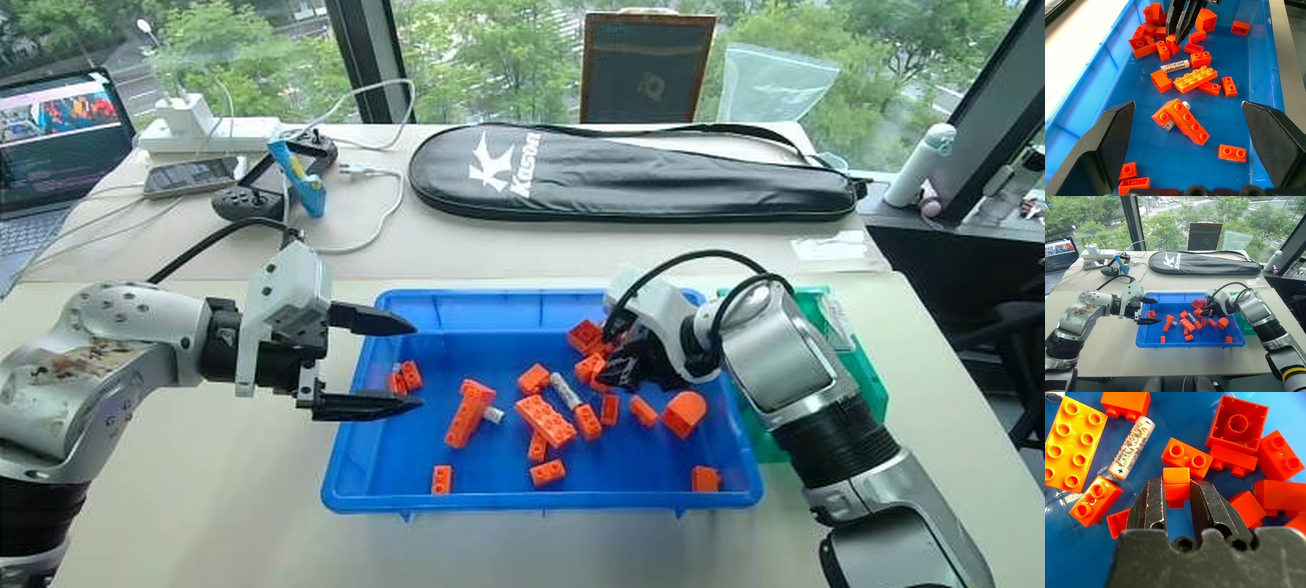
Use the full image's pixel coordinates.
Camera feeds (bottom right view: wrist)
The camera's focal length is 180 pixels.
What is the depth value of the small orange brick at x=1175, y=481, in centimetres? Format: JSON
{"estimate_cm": 10.8}

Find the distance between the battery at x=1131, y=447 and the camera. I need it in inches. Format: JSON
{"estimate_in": 4.9}

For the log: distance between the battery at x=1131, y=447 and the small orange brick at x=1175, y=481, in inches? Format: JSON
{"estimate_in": 1.6}

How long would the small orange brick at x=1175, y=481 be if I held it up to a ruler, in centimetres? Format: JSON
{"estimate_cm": 1.6}

